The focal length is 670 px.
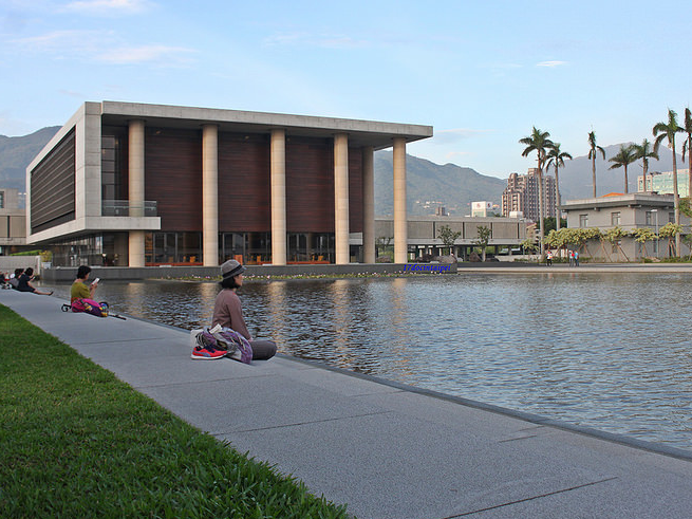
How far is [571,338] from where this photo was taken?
1321 centimetres

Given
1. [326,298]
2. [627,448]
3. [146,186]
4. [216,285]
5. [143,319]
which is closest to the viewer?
[627,448]

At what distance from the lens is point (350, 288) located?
3524cm

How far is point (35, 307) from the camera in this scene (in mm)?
21947

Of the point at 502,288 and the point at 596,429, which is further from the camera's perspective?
the point at 502,288

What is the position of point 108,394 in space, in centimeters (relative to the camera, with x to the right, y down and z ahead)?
(-261, 148, 750)

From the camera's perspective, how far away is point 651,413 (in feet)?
23.5

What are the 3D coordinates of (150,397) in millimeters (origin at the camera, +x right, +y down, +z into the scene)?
(-2166, 1534, 7564)

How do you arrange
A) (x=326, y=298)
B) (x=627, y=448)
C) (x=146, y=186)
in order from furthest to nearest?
1. (x=146, y=186)
2. (x=326, y=298)
3. (x=627, y=448)

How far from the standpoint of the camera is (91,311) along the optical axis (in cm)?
1830

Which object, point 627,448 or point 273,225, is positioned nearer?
point 627,448

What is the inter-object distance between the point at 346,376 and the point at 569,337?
248 inches

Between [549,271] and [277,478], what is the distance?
5588 cm

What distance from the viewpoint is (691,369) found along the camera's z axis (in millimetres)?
9693

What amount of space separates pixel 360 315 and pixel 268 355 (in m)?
8.82

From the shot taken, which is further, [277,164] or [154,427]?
[277,164]

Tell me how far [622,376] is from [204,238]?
52.9 metres

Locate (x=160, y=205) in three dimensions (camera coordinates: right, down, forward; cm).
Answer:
(-1651, -479, 6051)

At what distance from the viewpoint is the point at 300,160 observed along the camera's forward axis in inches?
2601

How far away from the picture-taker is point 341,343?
13297 mm

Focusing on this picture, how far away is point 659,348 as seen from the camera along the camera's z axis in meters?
11.7

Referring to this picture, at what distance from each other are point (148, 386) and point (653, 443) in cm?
574

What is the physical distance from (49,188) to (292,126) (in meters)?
35.5
